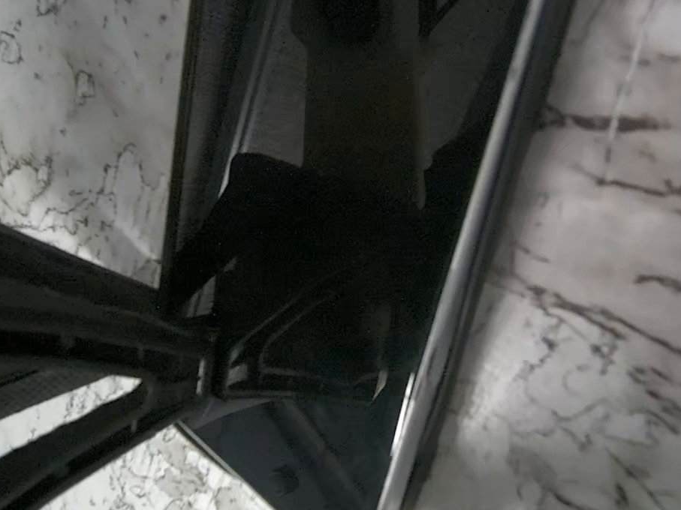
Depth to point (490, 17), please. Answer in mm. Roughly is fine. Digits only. 83
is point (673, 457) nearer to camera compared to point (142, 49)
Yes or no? yes
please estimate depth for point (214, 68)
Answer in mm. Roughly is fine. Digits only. 115
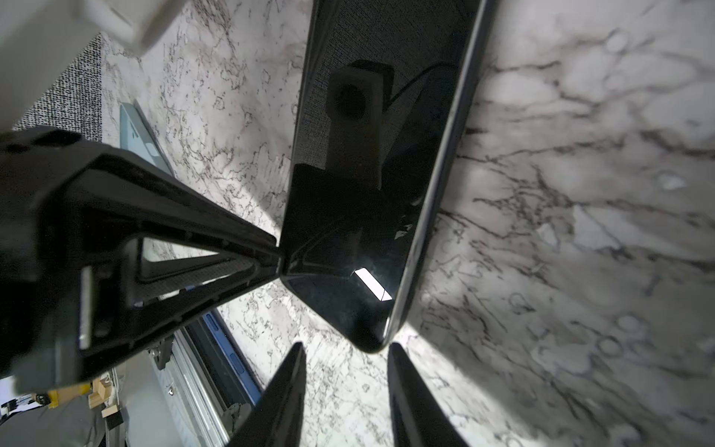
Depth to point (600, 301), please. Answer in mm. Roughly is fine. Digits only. 71
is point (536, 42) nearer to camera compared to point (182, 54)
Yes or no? yes
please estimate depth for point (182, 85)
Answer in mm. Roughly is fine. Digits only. 218
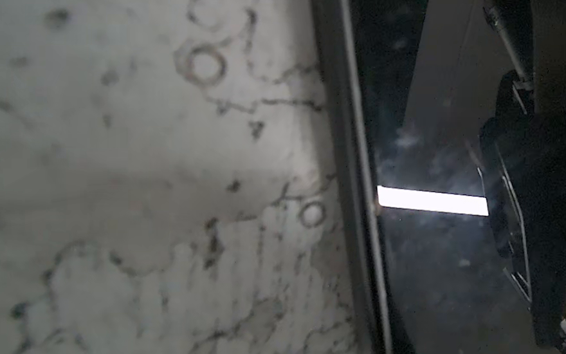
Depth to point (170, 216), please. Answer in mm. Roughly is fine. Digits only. 75
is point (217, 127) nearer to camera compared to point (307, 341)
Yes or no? yes
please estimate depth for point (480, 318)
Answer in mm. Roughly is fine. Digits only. 97
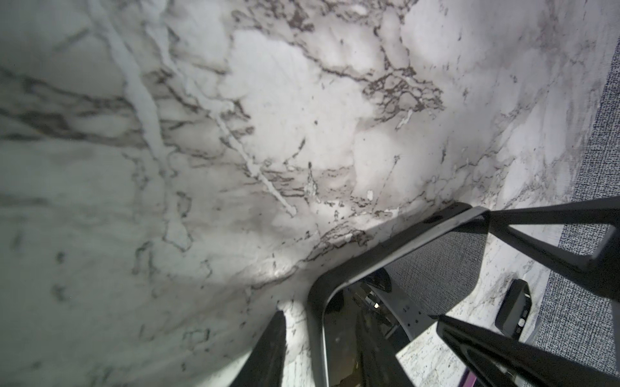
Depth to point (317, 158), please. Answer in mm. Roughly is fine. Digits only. 92
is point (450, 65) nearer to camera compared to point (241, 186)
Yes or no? no
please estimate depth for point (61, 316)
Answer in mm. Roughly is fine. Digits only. 57
